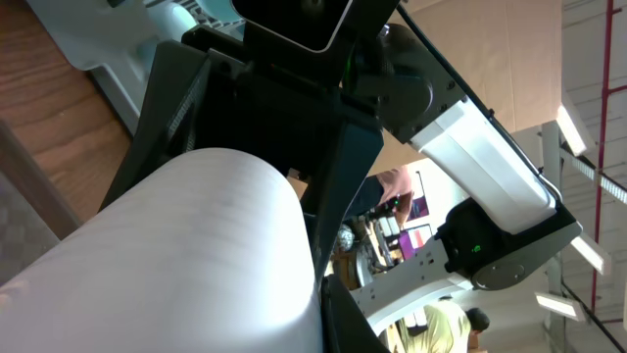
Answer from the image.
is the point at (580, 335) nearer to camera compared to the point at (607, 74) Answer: no
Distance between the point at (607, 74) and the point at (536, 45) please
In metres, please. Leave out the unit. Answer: 3.15
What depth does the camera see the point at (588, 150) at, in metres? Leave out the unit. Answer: 2.80
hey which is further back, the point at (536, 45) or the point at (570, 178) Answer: point at (570, 178)
